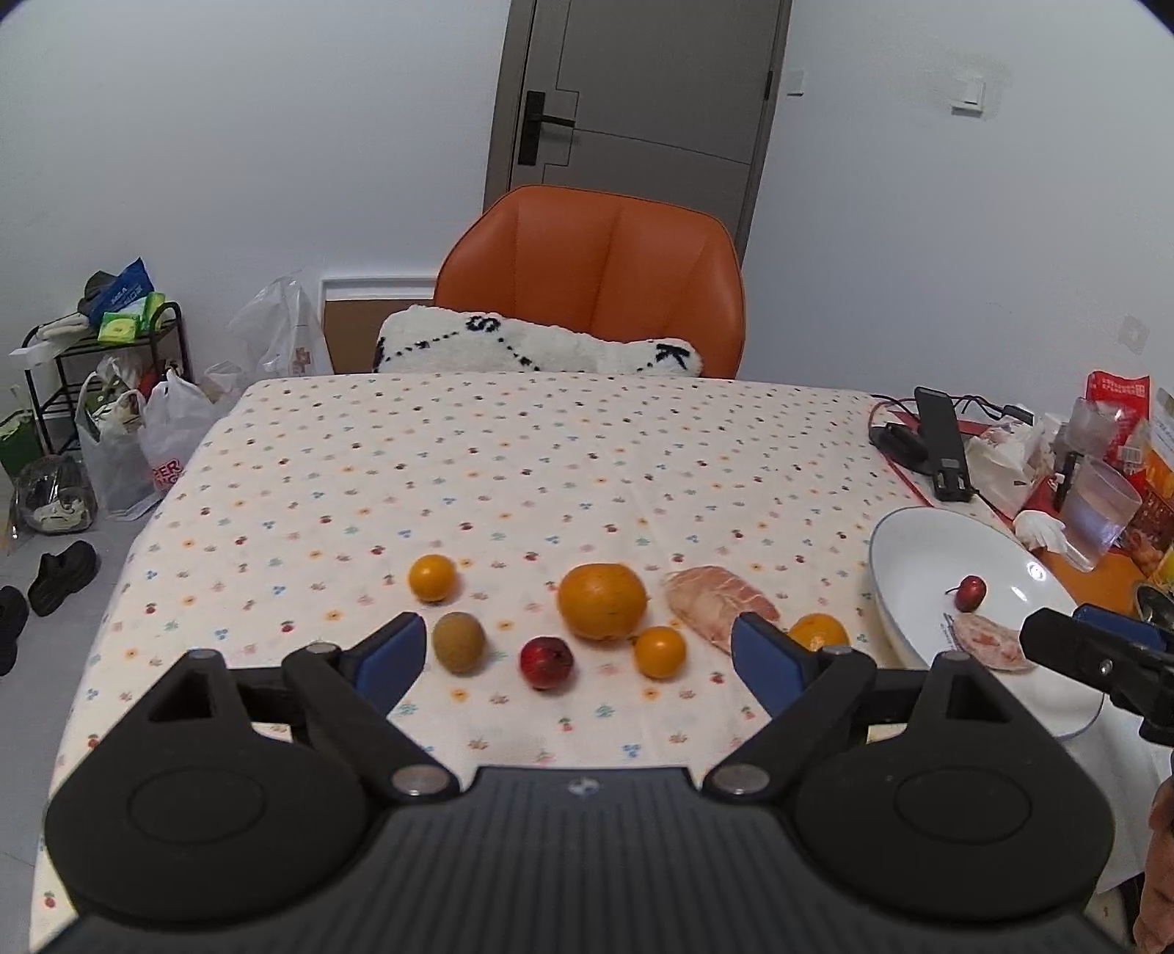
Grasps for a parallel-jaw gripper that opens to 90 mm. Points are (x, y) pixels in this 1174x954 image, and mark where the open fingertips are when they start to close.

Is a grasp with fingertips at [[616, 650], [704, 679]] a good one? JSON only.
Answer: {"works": false, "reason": "blocked"}

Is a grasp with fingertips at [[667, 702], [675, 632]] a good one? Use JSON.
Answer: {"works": true}

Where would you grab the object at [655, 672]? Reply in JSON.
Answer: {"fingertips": [[621, 682], [695, 649]]}

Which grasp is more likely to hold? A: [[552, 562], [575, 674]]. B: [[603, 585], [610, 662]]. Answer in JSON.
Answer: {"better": "B", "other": "blocked"}

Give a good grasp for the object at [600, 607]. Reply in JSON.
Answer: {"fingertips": [[522, 618], [664, 608]]}

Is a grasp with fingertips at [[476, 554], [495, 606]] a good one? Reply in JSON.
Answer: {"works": false, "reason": "misses"}

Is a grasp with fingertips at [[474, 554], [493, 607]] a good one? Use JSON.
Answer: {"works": false, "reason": "misses"}

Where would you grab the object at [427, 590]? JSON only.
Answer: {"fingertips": [[381, 621], [480, 556]]}

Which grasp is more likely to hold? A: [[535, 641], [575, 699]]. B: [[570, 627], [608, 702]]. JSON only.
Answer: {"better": "A", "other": "slips"}

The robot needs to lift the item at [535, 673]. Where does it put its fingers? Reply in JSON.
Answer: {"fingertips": [[509, 656], [577, 691]]}

